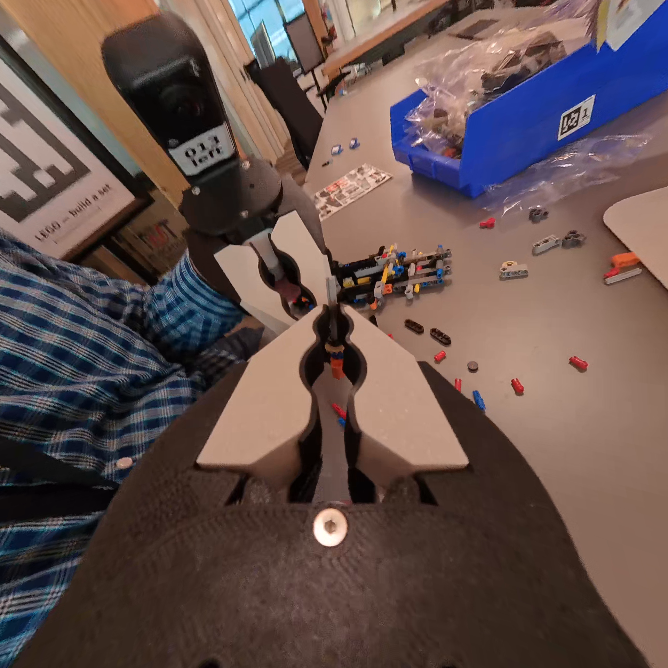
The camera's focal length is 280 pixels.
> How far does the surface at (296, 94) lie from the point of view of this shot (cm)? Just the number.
112
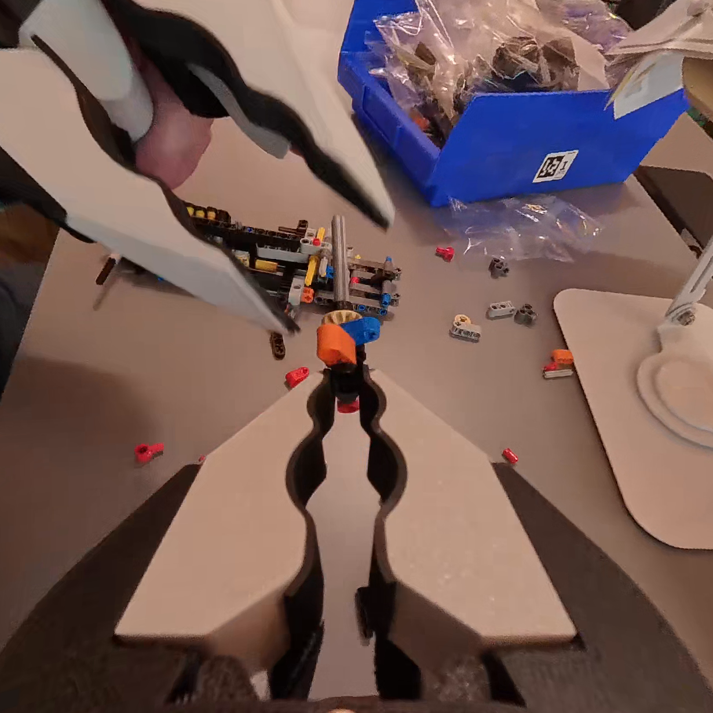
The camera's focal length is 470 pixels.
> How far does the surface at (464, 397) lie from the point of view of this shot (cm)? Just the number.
33
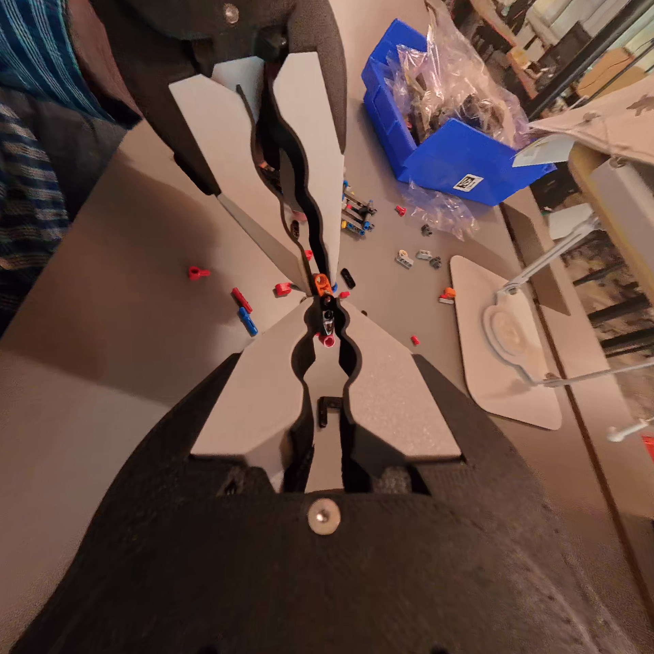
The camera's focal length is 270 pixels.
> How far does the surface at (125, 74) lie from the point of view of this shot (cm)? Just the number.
10
